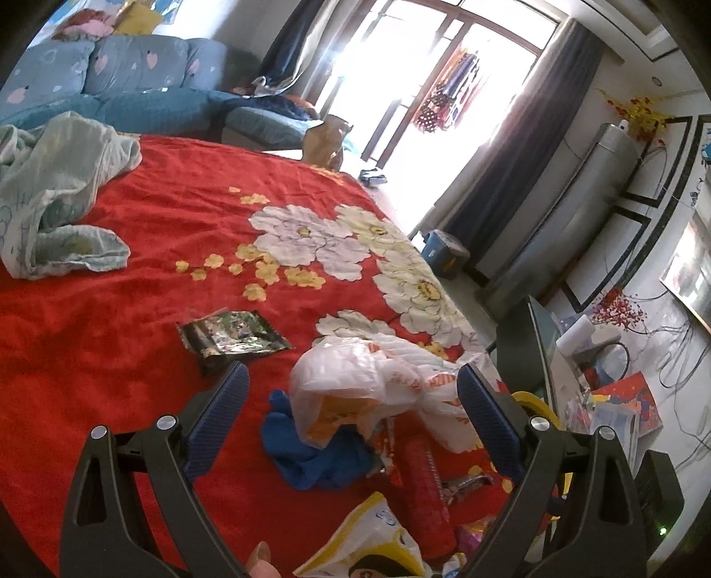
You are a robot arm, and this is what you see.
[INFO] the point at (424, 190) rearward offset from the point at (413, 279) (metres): 2.139
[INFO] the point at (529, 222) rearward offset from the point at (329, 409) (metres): 1.624
